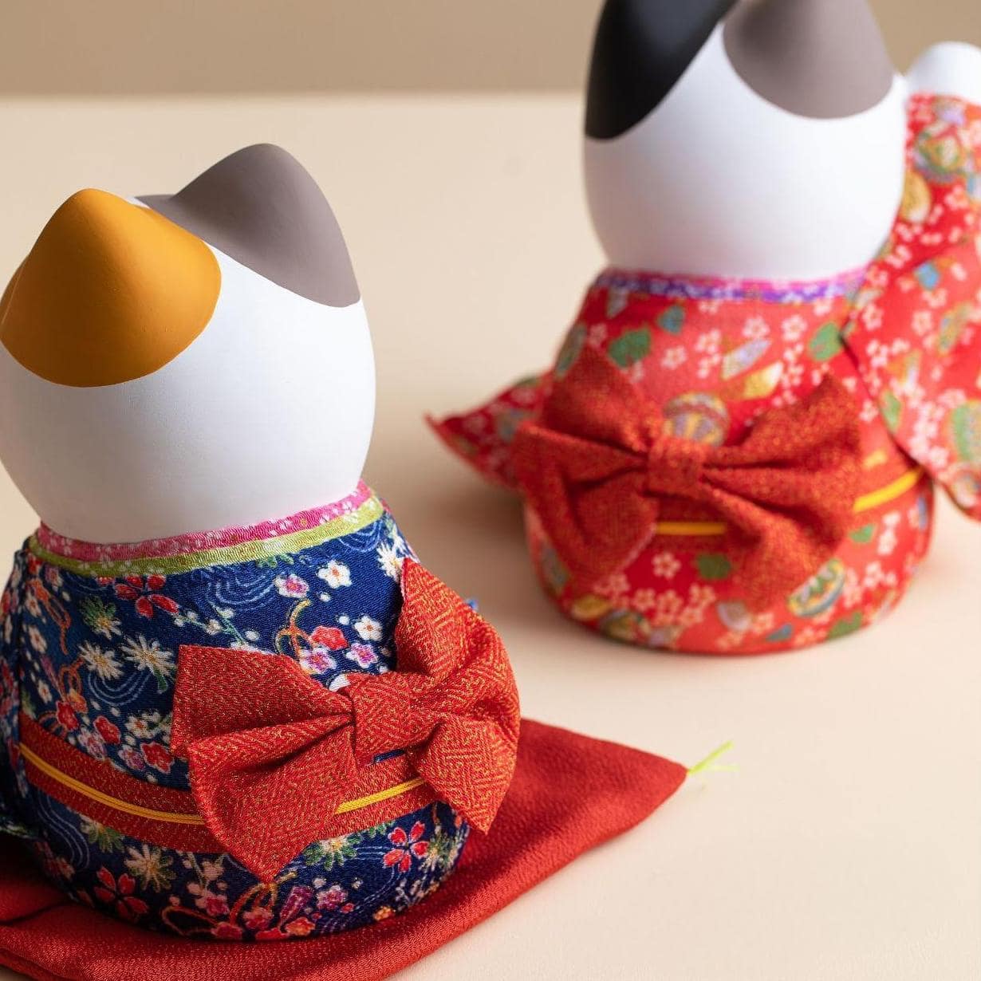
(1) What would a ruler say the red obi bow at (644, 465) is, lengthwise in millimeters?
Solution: 64 millimetres
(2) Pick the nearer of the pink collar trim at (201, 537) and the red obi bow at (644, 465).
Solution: The pink collar trim
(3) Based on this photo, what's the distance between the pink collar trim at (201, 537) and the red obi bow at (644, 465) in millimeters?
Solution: 128 millimetres
